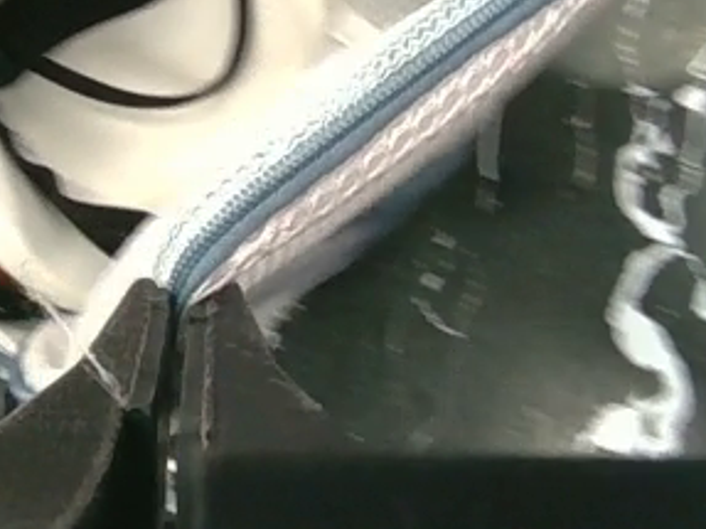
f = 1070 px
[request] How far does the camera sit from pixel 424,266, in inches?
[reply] 13.4 in.
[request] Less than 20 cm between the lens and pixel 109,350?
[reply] Yes.
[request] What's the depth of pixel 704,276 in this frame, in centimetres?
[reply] 31.1 cm.
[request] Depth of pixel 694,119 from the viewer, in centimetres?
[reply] 31.1 cm.
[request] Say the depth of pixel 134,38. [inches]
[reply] 10.2 in.
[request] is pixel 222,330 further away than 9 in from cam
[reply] No.
